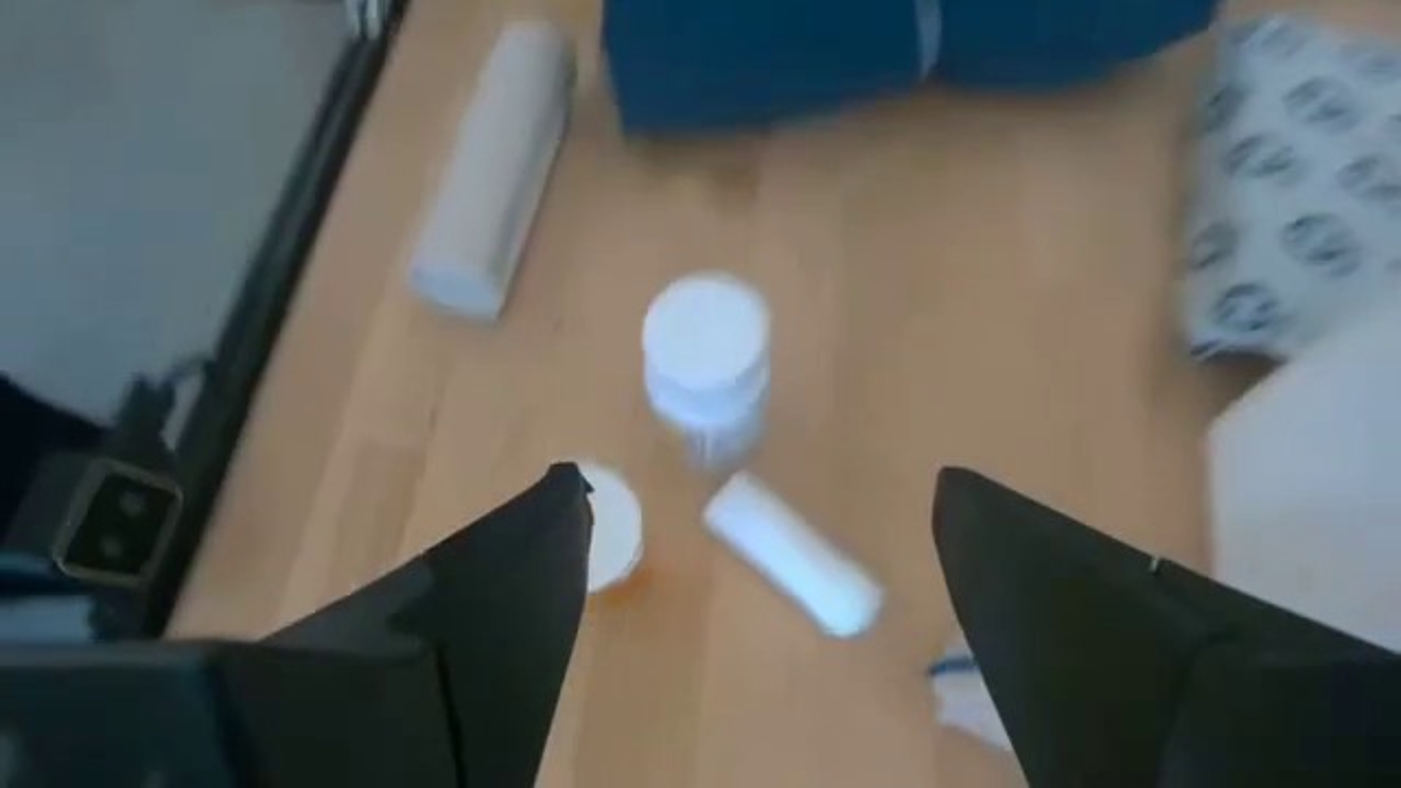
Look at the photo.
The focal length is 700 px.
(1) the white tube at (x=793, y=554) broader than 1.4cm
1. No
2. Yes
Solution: 2
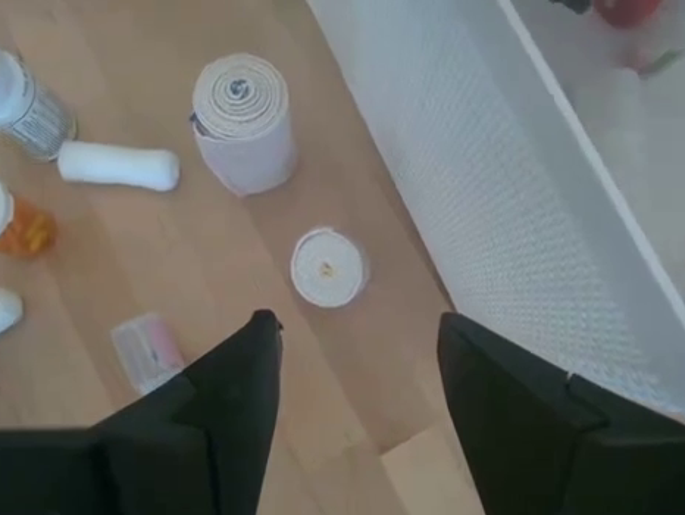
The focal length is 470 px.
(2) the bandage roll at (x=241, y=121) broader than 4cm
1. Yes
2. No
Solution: 1
